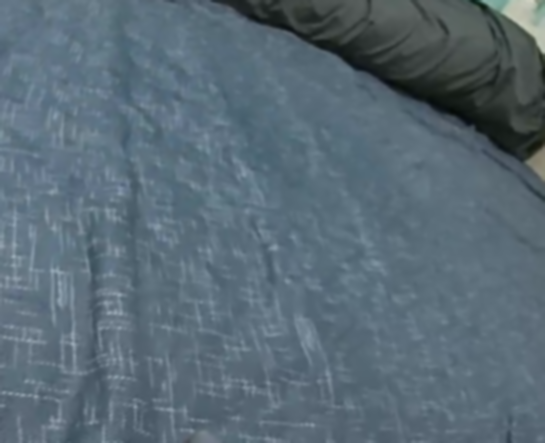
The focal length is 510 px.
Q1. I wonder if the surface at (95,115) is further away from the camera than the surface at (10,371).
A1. yes

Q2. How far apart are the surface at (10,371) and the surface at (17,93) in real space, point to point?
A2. From the surface at (10,371) to the surface at (17,93) it is 0.217 meters.

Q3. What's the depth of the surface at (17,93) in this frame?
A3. From where the picture was taken, the surface at (17,93) is about 0.308 meters away.

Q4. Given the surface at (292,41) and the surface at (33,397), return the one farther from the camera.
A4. For the surface at (292,41) versus the surface at (33,397), the deeper object is the surface at (292,41).

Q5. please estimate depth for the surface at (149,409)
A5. From the lens, the surface at (149,409) is about 0.185 meters away.

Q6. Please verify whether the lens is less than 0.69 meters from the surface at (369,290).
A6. yes

